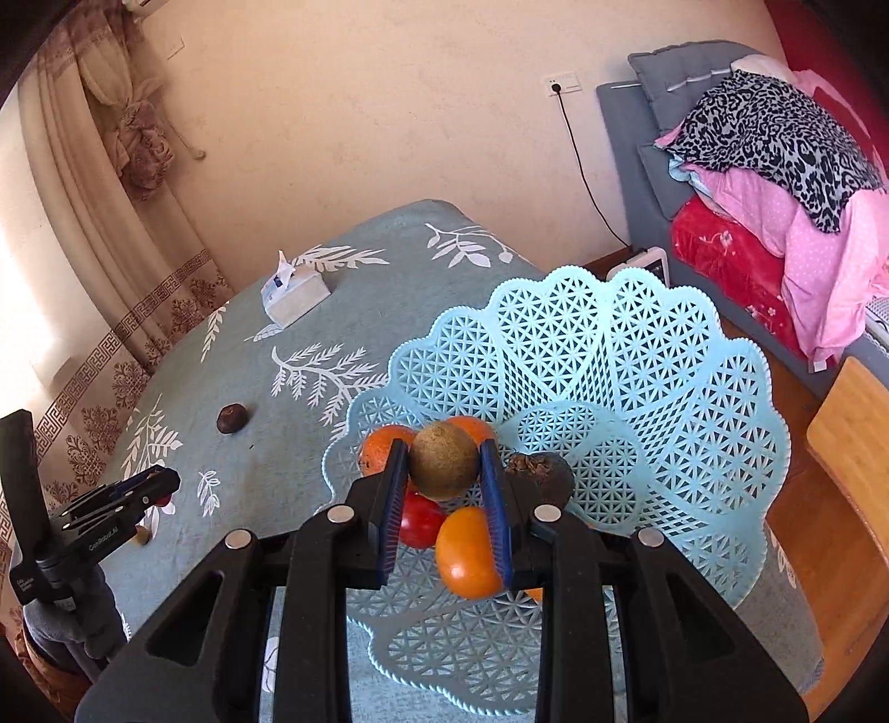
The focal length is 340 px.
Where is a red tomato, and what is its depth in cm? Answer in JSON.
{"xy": [421, 515], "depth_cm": 15.0}
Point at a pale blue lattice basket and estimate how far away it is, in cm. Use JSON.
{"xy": [622, 375], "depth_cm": 17.2}
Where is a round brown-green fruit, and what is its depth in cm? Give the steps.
Location: (443, 457)
Edges: (443, 421), (443, 500)
Span in pixels = 500 - 421 = 79 px
Real span: about 2.8 cm
Depth = focal length * real span / span in pixels = 340 * 2.8 / 79 = 12.1 cm
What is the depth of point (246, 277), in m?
1.19
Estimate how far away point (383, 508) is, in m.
0.08
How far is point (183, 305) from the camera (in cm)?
81.6
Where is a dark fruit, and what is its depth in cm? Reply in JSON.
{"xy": [550, 473], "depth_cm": 13.6}
